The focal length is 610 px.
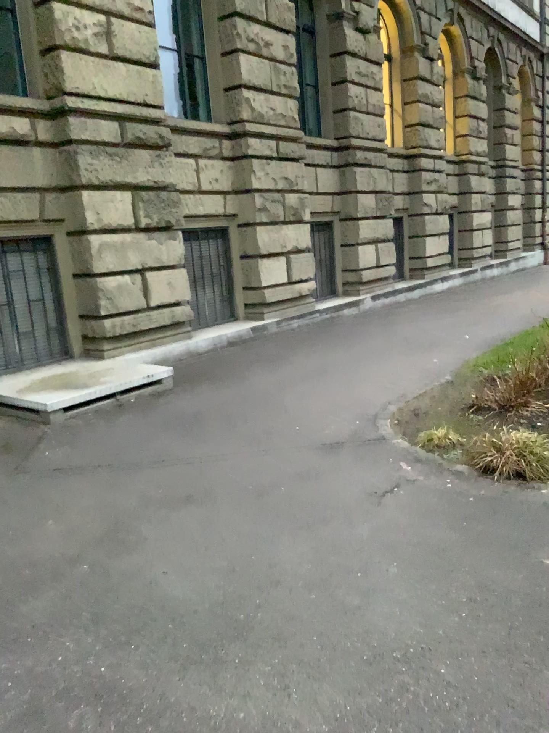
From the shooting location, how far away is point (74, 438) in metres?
4.80

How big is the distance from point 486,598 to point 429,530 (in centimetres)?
62

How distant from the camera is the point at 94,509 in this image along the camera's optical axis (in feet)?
12.0

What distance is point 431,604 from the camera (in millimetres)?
2518

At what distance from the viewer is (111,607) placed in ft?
8.69

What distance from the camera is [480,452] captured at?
399cm

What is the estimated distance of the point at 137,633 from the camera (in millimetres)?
2463

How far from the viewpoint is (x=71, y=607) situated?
8.76ft

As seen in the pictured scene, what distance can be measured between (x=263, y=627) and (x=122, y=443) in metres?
2.51

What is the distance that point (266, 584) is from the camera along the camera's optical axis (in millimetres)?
2746

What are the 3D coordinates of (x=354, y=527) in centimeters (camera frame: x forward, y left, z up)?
(323, -43, -89)

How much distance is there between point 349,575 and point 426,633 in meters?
0.49

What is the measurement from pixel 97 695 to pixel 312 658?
77 centimetres

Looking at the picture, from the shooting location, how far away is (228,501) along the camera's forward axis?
3.64 metres

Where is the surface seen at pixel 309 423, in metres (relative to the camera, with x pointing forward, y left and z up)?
(4.88, -0.29, -0.52)

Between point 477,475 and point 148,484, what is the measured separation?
2.10 metres

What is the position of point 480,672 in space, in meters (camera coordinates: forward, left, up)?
(2.12, -0.72, -1.09)
